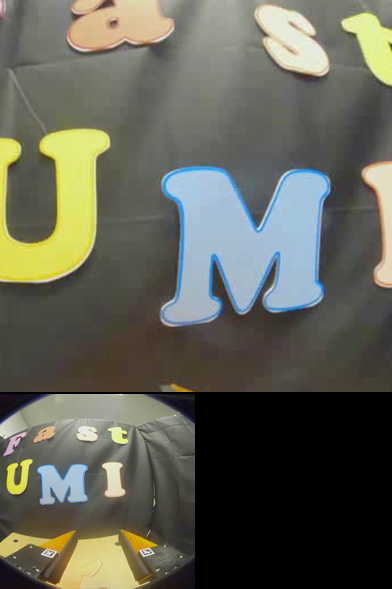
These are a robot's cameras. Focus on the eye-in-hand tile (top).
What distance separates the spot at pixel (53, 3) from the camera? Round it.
Its depth is about 92 cm.
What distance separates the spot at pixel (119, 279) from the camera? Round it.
Its depth is about 68 cm.
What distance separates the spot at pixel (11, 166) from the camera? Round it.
Its depth is about 73 cm.
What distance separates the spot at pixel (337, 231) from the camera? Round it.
Its depth is about 82 cm.
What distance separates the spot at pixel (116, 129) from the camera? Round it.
Its depth is about 79 cm.
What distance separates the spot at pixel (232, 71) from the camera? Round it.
Its depth is about 89 cm.
